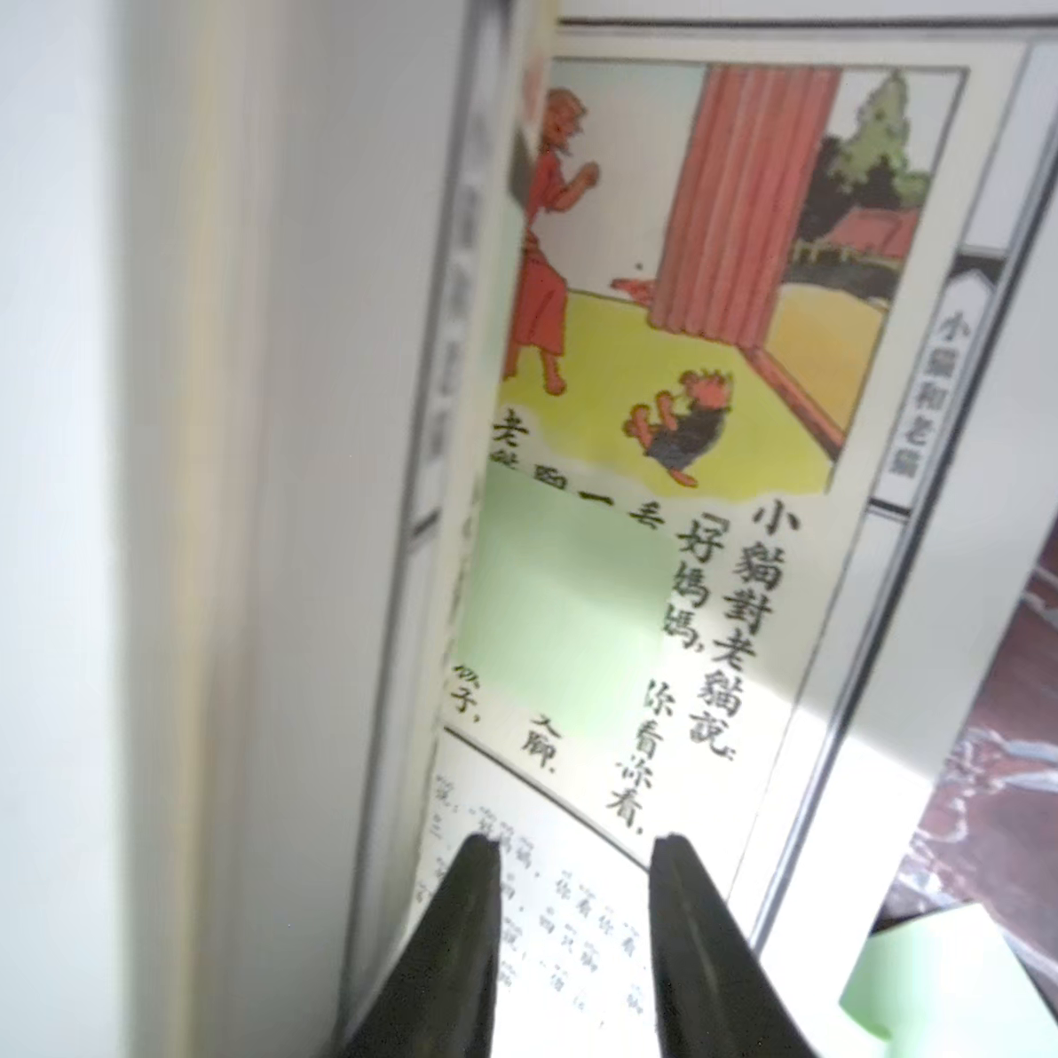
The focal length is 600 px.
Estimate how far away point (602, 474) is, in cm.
13.3
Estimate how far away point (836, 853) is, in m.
0.122
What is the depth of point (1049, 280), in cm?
9.1
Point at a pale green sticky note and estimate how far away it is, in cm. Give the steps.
Location: (571, 582)
Edge pixels: (547, 715), (584, 500)
Span in pixels = √((584 − 547)² + (715 − 500)²) = 218 px
Real span ≈ 5.2 cm
Depth = focal length × real span / span in pixels = 600 × 5.2 / 218 = 14.3 cm
